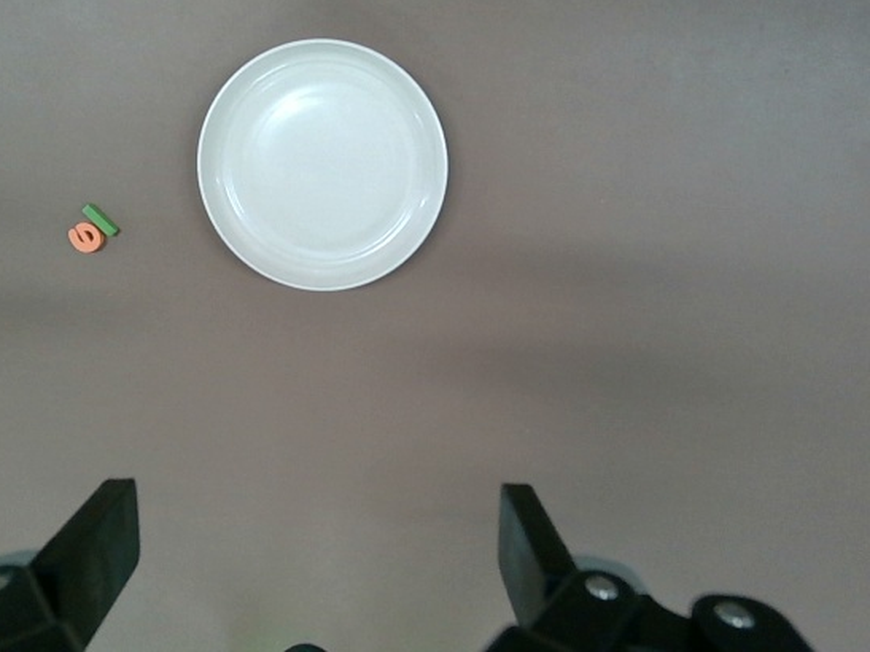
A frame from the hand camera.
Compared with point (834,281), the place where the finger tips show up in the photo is lower.
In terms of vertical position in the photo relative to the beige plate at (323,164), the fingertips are further down.
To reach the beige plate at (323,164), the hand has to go left.
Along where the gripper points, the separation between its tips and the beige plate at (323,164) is 35.9 centimetres.
